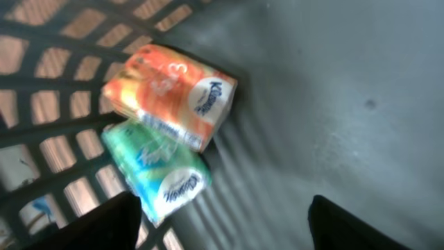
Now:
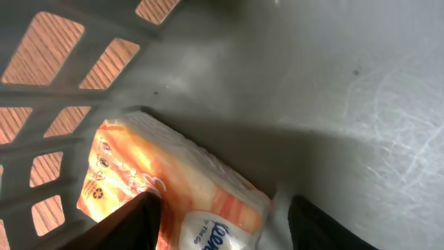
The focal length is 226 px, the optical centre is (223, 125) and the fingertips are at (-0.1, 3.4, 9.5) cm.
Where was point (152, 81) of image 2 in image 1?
[189, 34]
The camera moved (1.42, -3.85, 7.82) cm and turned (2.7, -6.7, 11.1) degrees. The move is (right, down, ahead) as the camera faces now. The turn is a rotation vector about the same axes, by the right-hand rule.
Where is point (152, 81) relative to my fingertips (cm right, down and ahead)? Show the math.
In image 1: (189, 34)
Lens distortion: small
Corrected for the turn = (189, 34) rotated by (-2.7, 6.7, -11.1) degrees = (201, 53)
Parallax in x = 201 - 152 = 49 px
Pixels from centre = 201 - 223 = -22 px
Depth = (focal length * move right - pixels from centre * move ahead) / parallax = (226 * 1.42 - (-22) * 7.82) / 49 = (320.92 - (-172.04)) / 49 = 492.96 / 49 = 10.1 cm
Right of the camera = (x - centre x) * depth / focal length = (152 - 223) * 10.1 / 226 = -3.2 cm
Down from the camera = (y - centre y) * depth / focal length = (81 - 125) * 10.1 / 226 = -2.0 cm
From the fingertips = (right, down, depth) - fingertips = (-3.2, -2.0, 10.1) - (-0.1, 3.4, 9.5) = (-3.1, -5.4, 0.6) cm
Between the fingers? no
